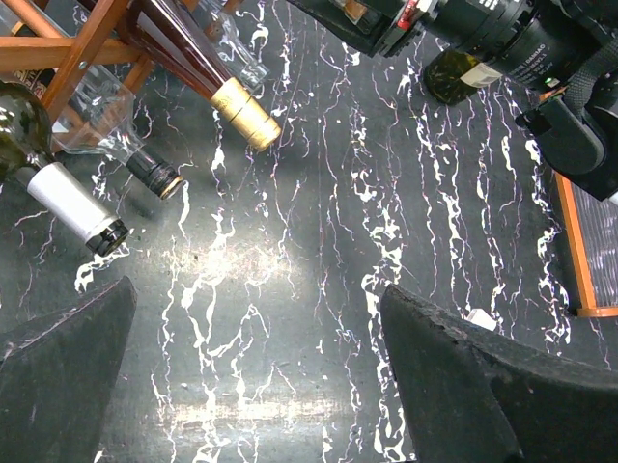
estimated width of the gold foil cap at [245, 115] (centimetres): 2.8
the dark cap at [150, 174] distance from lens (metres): 0.374
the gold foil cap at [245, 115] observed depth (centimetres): 35.2
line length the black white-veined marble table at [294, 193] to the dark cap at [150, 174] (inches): 7.5
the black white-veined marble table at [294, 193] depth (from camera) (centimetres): 50.3
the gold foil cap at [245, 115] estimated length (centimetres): 6.2
